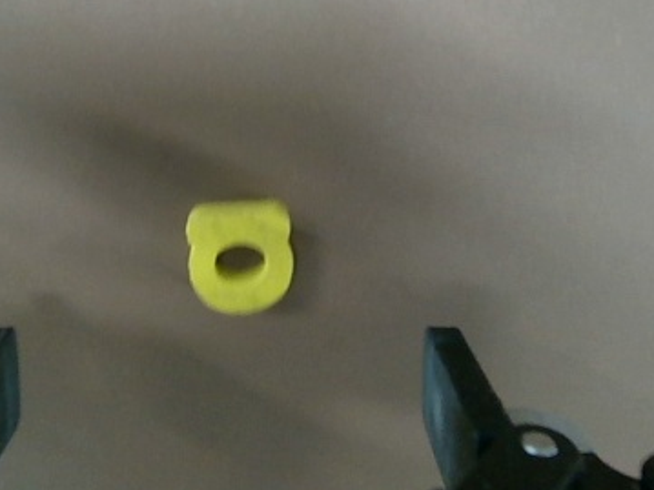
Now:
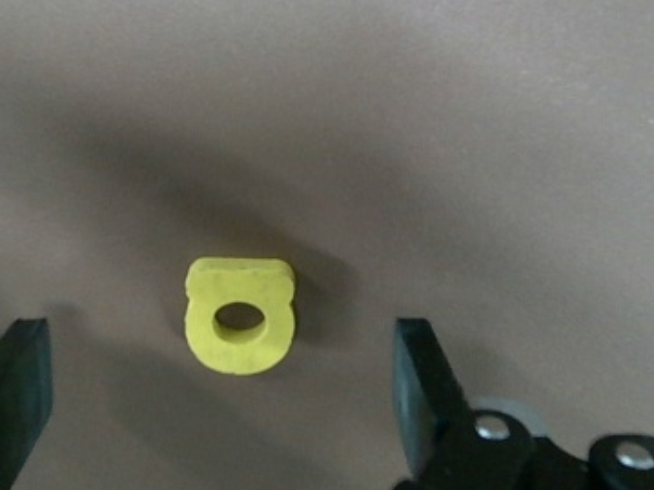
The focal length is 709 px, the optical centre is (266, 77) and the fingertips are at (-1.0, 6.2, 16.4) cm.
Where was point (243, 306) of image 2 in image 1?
[243, 248]
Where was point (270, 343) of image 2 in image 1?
[271, 280]
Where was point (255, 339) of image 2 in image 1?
[257, 278]
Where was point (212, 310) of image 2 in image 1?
[213, 254]
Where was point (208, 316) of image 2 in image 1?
[210, 260]
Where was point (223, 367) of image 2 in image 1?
[228, 307]
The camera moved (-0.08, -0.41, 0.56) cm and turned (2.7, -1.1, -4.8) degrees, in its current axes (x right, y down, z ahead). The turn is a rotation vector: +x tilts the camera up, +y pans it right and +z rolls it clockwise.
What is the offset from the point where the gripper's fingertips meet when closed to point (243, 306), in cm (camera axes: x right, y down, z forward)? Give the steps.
Match in image 1: (243, 248)
Lens distortion: small, but the shift is too small to rely on once the turn is undone
Estimated depth ≈ 16.3 cm
Right of the camera = (x - centre x) × depth / focal length = (243 - 266) × 16.3 / 709 = -0.5 cm
Down from the camera = (y - centre y) × depth / focal length = (306 - 77) × 16.3 / 709 = 5.3 cm
Offset = (right, down, depth) - fingertips = (-0.5, 5.3, 16.3) - (-1.0, 6.2, 16.4) = (0.5, -0.9, -0.1) cm
If I closed now, would that point be between the fingertips? yes
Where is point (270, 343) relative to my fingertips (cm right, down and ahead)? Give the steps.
Match in image 1: (271, 280)
Lens distortion: small
With the camera's turn undone = (271, 280) rotated by (-2.7, 1.1, 4.8) degrees = (266, 317)
Disparity in y = 317 - 343 = -26 px
Pixels from centre = 317 - 77 = 240 px
Depth = (focal length × move down - pixels from centre × move ahead) / disparity = (709 × (-0.41) - 240 × 0.56) / (-26) = (-290.69 - 134.4) / (-26) = -425.09 / (-26) = 16.3 cm
Right of the camera = (x - centre x) × depth / focal length = (270 - 266) × 16.3 / 709 = 0.1 cm
Down from the camera = (y - centre y) × depth / focal length = (343 - 77) × 16.3 / 709 = 6.1 cm
Offset = (right, down, depth) - fingertips = (0.1, 6.1, 16.3) - (-1.0, 6.2, 16.4) = (1.1, -0.1, -0.1) cm
If I closed now, would that point be between the fingertips? yes
